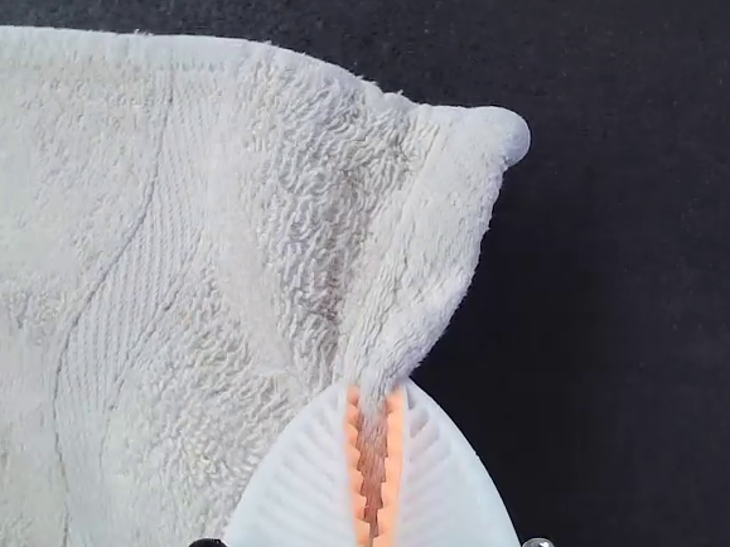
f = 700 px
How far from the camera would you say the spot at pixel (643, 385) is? Its depth is about 14.0 cm.
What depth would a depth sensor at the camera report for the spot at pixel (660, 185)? It's 14.8 cm away.
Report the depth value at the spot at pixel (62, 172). 16.5 cm from the camera.
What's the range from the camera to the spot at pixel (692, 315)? Roughly 14.1 cm from the viewpoint.
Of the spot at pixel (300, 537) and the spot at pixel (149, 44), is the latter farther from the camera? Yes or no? yes
